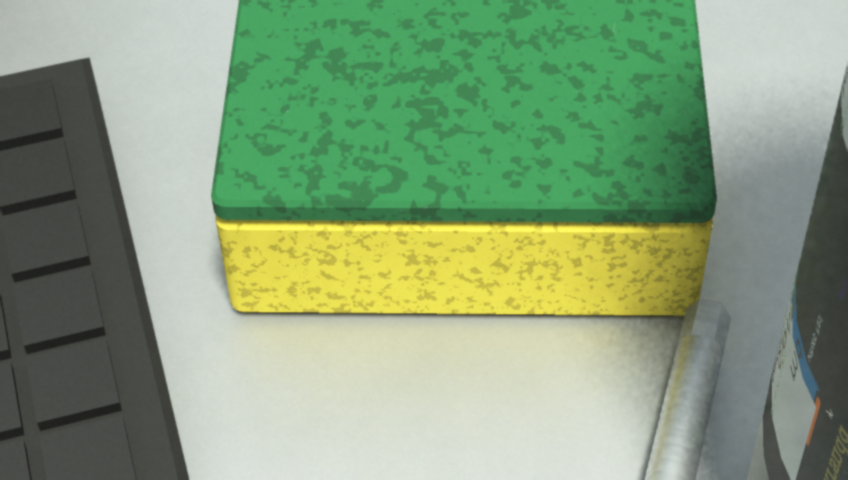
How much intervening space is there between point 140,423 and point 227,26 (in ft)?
0.41

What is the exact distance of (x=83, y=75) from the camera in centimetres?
38.4

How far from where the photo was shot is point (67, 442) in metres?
0.32

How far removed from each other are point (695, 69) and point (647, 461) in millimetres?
82

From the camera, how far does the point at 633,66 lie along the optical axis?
34.9 cm

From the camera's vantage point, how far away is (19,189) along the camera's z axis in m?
0.36

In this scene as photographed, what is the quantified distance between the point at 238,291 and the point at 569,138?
76mm

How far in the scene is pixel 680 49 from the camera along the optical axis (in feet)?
1.15

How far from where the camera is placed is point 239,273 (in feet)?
1.13

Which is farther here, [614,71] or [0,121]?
[0,121]

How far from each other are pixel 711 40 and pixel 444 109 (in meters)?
0.09

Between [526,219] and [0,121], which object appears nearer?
[526,219]

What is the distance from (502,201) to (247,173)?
51 mm

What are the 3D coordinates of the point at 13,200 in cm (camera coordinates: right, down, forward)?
(-8.7, -0.8, 35.6)

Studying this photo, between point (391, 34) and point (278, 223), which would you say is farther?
point (391, 34)

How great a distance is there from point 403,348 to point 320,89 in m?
0.06

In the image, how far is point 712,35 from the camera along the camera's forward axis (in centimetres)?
40.8

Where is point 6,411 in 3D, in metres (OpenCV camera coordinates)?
(-0.080, 0.033, 0.322)

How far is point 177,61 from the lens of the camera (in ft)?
1.33

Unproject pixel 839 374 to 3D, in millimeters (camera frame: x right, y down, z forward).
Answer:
(59, 19, 239)

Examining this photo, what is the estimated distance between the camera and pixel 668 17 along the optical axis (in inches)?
14.10
